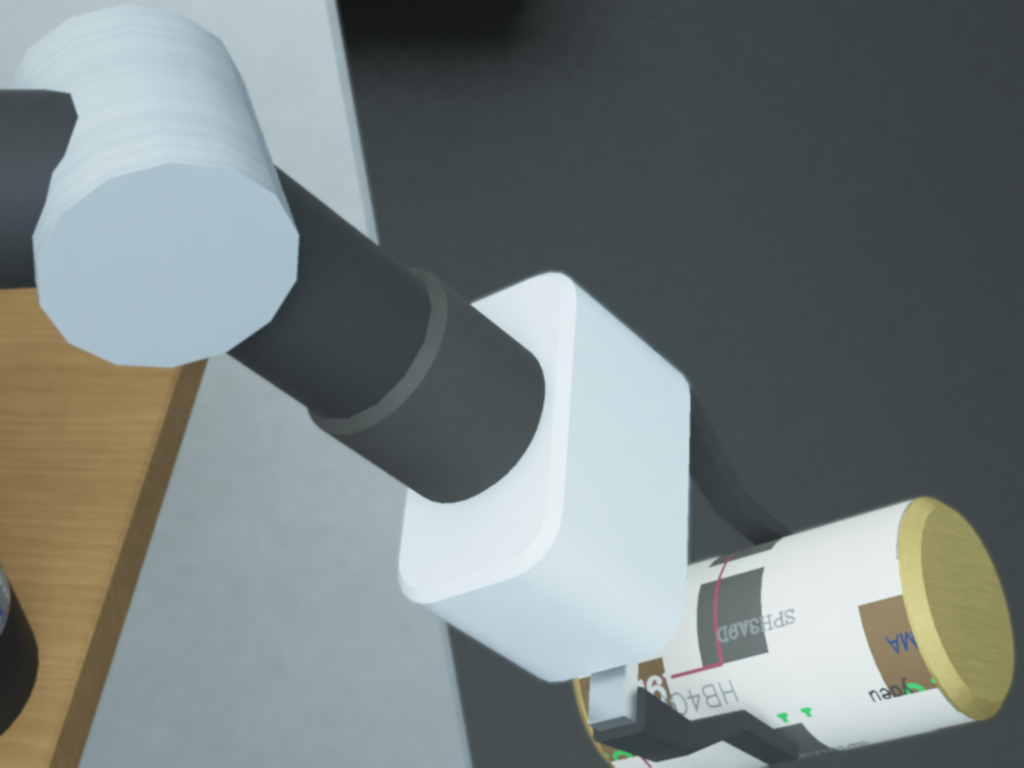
is the point at (316, 442) nearer to camera compared to the can @ (837, 637)
(Y/N) Answer: N.
is the point at (711, 56) nearer to camera compared to the point at (833, 560)
(Y/N) Answer: N.
is the point at (908, 740) nearer to camera compared to the point at (909, 692)
(Y/N) Answer: N.
Depth reading at the point at (298, 305) (m)? Round it. Answer: Around 0.39 m.
Camera-to-point at (173, 362) range (m)? Round it. Answer: Around 0.38 m.
Not the pixel distance, the real one: how far is the point at (908, 740) from the can @ (837, 637) (m)? Round it. Answer: Around 1.26 m.
